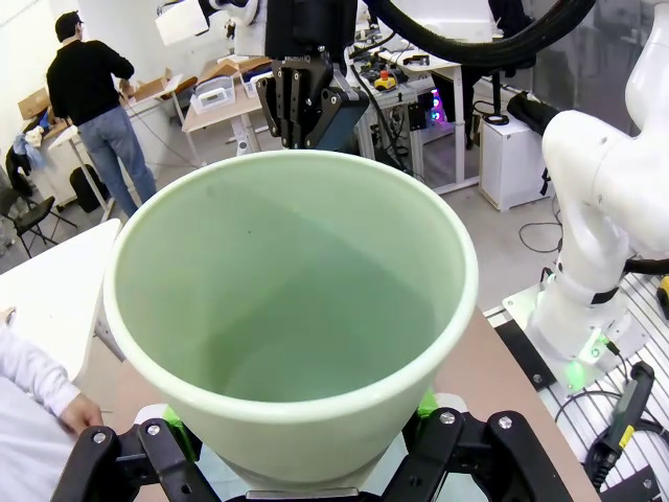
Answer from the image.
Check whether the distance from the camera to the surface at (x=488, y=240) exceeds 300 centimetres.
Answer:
No.
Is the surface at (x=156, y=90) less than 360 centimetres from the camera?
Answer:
Yes.
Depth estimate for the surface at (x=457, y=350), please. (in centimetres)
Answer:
49.2 centimetres.
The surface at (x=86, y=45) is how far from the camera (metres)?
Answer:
1.661 metres.
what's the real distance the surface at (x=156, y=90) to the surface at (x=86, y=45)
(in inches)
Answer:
31.4 inches.
